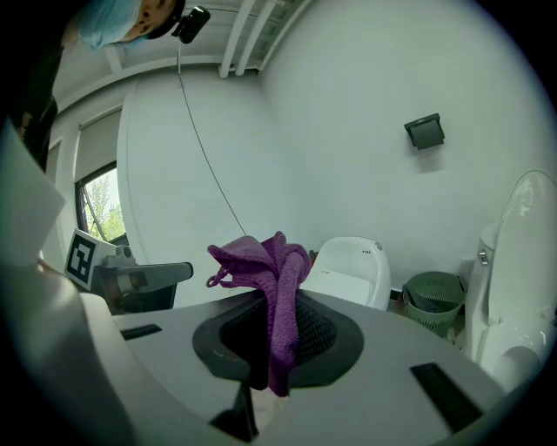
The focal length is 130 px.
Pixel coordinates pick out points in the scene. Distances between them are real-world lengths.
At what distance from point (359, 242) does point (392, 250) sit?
37.3 cm

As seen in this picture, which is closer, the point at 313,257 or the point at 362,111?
the point at 362,111

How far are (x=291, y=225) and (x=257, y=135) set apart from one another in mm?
962

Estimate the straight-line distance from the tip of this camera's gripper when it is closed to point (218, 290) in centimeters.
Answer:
107.4

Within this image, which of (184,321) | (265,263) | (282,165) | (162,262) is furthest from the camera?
(282,165)

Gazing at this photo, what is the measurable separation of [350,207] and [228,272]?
39.75 inches

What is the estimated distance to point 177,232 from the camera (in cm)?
81.8

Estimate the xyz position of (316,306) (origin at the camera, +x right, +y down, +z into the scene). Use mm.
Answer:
(24, 54, 75)

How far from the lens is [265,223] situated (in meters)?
1.153

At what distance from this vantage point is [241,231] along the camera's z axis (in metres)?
1.049

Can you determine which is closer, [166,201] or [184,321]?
[184,321]

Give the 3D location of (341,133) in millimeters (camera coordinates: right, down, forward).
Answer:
(425, -613, 756)

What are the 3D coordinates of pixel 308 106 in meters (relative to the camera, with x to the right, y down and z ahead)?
(0.237, -0.959, 0.866)

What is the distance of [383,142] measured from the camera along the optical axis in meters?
0.562

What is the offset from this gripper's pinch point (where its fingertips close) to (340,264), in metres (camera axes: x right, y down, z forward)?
(0.347, 0.181, 0.570)

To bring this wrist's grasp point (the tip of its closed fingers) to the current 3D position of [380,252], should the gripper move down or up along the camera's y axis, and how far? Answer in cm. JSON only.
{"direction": "down", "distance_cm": 8.8}

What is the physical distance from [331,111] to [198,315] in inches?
45.75

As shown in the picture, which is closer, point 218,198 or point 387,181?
point 387,181

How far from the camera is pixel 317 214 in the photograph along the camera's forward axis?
48.75 inches

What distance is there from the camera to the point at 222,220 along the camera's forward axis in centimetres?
98.2

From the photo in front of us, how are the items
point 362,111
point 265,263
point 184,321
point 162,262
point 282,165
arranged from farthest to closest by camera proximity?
point 282,165
point 162,262
point 362,111
point 265,263
point 184,321

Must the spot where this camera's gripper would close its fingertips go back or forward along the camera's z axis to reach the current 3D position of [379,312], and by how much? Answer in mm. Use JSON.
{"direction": "back", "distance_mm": 48}

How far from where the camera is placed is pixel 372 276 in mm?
502

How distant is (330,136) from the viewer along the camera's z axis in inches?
32.96

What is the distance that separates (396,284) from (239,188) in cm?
143.0

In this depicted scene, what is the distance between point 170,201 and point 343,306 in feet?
3.752

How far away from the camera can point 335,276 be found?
0.649m
